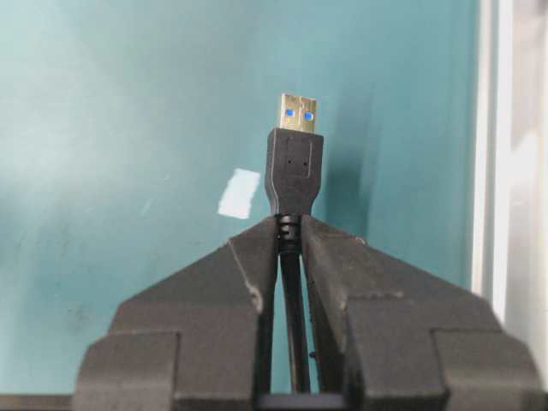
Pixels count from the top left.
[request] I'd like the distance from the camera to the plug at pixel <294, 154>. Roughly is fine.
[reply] 17 centimeters
